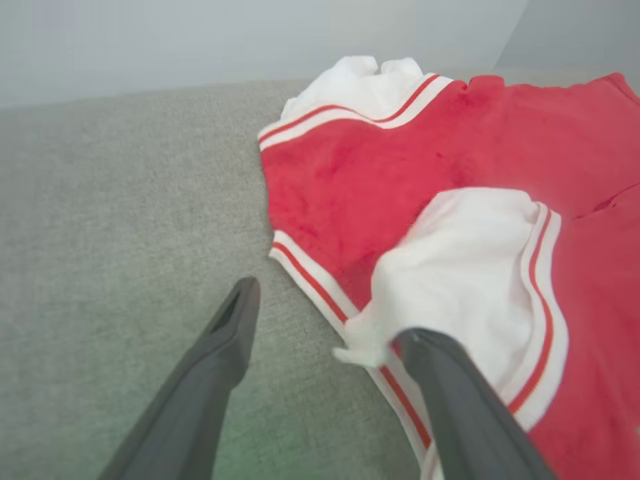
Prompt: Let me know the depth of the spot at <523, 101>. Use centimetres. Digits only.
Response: 26.7

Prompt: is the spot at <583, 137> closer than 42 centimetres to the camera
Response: Yes.

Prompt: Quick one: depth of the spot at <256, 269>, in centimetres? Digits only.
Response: 16.0

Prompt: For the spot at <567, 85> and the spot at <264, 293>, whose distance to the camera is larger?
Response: spot at <567, 85>

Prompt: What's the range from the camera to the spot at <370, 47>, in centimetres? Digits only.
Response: 47.7

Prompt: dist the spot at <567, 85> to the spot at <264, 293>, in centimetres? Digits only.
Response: 37.0

